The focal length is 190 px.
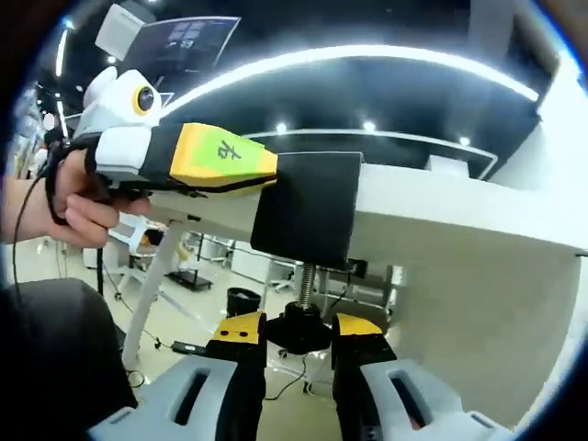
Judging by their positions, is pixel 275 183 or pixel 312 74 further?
pixel 312 74

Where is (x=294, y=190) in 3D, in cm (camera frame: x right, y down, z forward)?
(-0.4, -1.4, 9.1)

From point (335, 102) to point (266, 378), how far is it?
3.258 metres

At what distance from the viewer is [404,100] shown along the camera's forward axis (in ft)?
6.856

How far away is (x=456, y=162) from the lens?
250.5 centimetres

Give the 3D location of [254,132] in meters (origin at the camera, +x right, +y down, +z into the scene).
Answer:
(-1.008, -1.849, 3.705)

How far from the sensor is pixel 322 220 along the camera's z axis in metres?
0.083

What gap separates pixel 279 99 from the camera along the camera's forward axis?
2.700m

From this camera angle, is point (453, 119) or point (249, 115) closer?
point (453, 119)

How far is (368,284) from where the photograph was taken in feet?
3.838

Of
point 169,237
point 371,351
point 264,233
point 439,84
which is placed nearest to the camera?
point 371,351

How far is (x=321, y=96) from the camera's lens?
8.216ft

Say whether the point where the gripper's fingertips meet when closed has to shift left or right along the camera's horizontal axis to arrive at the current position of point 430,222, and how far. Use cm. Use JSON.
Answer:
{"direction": "right", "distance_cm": 4.4}

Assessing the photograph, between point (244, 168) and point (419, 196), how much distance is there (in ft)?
0.241

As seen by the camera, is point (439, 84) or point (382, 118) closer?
point (439, 84)

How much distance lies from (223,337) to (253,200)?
7.3 cm

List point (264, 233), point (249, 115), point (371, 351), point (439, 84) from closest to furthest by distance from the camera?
point (371, 351) → point (264, 233) → point (439, 84) → point (249, 115)

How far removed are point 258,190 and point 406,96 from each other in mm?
2954

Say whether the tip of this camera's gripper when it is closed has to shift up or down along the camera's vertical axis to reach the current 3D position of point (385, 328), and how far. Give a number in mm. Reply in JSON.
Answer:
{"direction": "down", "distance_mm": 450}

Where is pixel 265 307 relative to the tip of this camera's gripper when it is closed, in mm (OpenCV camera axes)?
(-410, 886, 1798)

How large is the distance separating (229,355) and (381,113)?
3.217 metres

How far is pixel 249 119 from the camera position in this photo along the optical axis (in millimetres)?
3334

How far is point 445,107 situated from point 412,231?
3116 millimetres

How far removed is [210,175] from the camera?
6.5cm

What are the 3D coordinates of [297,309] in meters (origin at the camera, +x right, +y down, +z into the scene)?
(-0.003, 0.047, 0.095)

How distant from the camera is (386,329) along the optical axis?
2.429 feet

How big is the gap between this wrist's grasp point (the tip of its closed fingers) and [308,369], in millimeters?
1061
